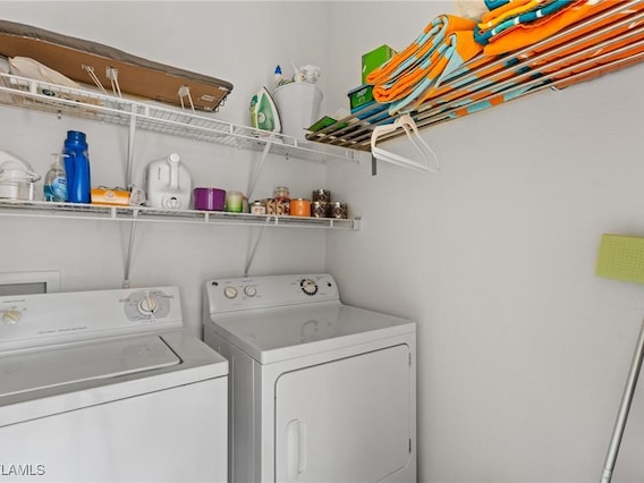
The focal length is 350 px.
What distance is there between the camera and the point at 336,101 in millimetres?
2350

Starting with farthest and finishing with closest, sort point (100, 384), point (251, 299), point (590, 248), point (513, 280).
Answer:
1. point (251, 299)
2. point (513, 280)
3. point (590, 248)
4. point (100, 384)

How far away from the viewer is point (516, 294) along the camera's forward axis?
1363 millimetres

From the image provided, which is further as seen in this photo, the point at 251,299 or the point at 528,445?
the point at 251,299

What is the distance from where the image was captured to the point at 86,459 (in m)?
0.94

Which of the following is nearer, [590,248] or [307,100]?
[590,248]

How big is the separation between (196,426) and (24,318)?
798 millimetres

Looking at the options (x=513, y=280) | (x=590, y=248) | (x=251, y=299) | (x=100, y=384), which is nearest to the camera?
(x=100, y=384)

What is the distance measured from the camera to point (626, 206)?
1.08 m

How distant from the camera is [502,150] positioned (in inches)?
55.7

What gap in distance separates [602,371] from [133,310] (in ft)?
5.89

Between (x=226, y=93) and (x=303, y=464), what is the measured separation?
5.28ft

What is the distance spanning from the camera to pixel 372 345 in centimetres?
151

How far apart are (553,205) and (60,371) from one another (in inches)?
68.0

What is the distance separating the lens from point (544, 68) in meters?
1.08

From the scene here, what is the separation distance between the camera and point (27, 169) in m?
1.30

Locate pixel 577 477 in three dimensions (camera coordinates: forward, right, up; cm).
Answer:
(119, 88, -82)

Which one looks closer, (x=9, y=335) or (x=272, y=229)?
(x=9, y=335)

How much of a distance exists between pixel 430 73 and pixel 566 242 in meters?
0.76

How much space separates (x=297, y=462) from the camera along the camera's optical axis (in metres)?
1.28

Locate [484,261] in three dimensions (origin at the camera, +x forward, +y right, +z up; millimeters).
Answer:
(1472, 694, -85)

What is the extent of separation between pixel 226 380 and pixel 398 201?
122cm

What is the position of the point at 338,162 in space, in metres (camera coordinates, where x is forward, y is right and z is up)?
(2.28, 0.11, 0.51)
